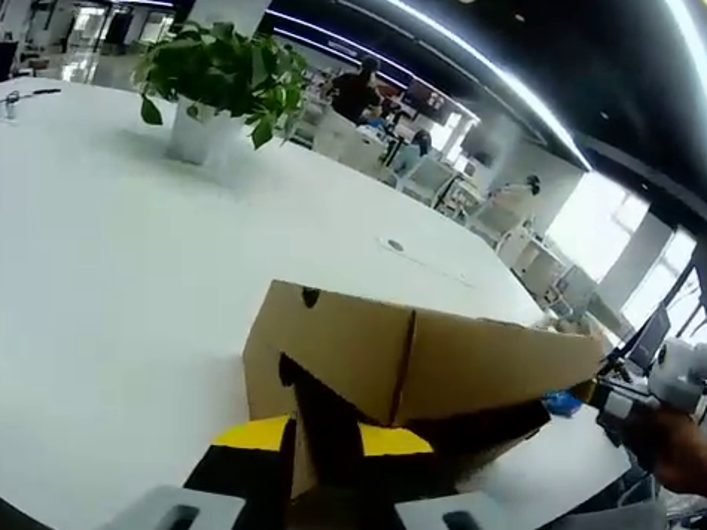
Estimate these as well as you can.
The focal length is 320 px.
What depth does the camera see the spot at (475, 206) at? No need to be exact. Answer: ~305 cm
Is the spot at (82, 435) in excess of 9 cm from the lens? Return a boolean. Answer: true
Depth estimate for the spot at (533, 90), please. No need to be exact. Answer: ~343 cm
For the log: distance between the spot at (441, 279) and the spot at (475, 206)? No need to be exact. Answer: ~269 cm
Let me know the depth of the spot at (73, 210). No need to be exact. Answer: ~28 cm
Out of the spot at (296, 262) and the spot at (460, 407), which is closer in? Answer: the spot at (460, 407)
